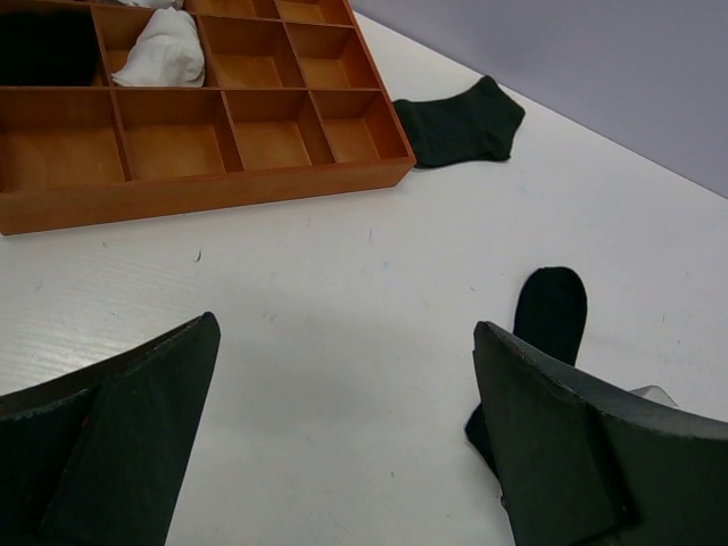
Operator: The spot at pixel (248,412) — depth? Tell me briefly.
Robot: The camera sees the spot at pixel (248,412) at a depth of 34 centimetres.
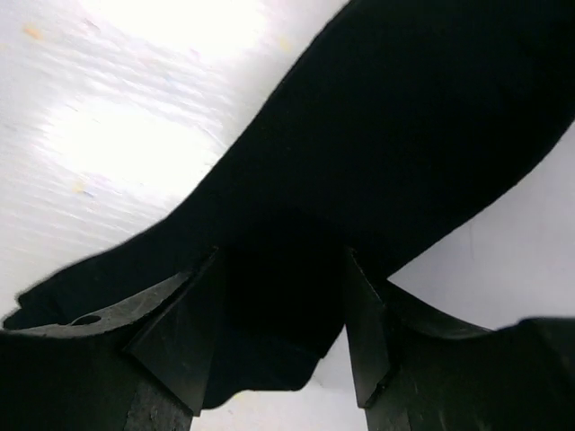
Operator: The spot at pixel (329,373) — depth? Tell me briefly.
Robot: The camera sees the spot at pixel (329,373) at a depth of 17 centimetres.
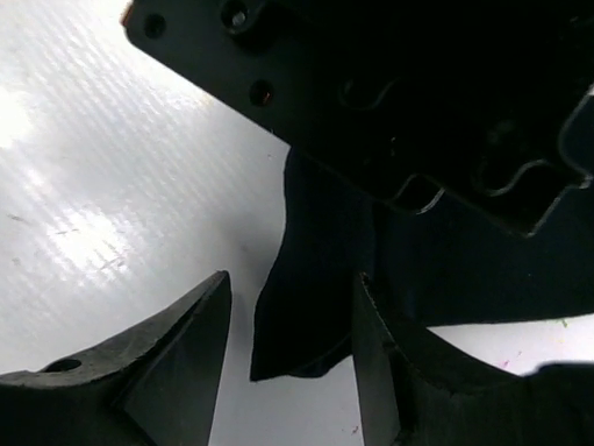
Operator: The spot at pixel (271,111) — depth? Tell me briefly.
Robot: The camera sees the spot at pixel (271,111) at a depth of 7 centimetres.
